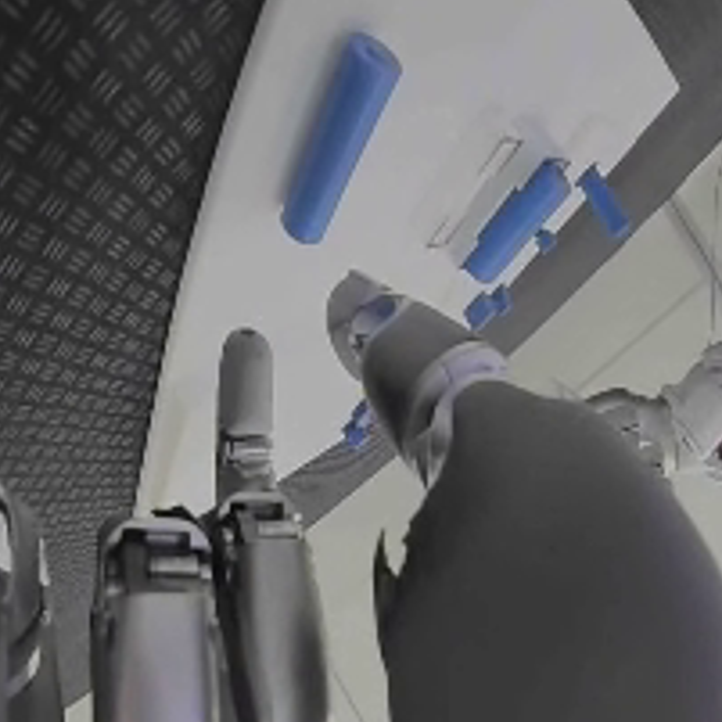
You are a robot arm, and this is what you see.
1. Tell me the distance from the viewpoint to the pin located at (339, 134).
around 113 mm
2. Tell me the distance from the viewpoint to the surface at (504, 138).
around 198 mm
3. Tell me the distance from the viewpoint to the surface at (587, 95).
around 225 mm
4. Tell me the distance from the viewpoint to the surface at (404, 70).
around 135 mm
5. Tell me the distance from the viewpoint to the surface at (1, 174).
around 79 mm
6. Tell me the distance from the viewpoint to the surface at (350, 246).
around 192 mm
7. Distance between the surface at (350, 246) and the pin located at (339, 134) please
around 80 mm
